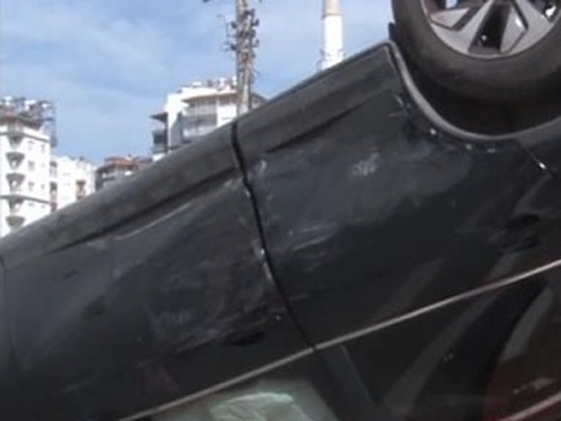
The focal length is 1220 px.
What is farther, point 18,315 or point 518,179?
point 18,315

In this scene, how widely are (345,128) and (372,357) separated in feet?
3.14

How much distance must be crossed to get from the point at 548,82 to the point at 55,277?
240 cm

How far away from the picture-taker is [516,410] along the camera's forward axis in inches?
198

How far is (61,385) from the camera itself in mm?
5511

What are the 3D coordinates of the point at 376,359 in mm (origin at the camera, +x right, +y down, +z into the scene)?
(395, 613, 5016)

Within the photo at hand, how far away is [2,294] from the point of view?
5709 mm

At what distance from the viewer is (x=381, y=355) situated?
5.01 meters

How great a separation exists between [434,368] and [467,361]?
0.44 feet

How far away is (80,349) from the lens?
5.46m

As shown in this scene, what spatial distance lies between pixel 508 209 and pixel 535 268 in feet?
0.84

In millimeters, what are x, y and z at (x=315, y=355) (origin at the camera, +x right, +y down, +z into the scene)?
(147, 604, 5083)

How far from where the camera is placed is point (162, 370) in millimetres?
5326

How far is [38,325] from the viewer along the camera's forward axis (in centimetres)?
557

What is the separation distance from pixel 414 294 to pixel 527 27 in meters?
1.15

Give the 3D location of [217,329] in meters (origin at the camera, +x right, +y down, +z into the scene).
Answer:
(-0.27, 0.51, 5.21)

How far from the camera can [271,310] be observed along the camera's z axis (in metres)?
5.10

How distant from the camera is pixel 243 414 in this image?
5.29 m

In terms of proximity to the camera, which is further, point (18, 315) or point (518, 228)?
point (18, 315)

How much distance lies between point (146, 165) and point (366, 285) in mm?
1258
